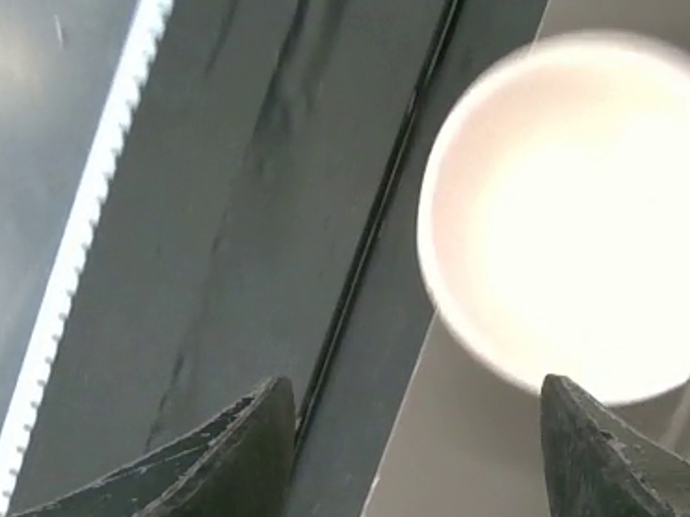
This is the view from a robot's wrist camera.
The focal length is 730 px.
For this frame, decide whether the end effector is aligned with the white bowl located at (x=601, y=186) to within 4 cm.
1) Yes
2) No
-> 2
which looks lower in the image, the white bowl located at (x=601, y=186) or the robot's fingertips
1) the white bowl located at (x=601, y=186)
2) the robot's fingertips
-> 2
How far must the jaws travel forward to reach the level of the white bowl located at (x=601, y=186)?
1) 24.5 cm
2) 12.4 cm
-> 2
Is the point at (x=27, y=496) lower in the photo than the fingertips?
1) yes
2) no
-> 1
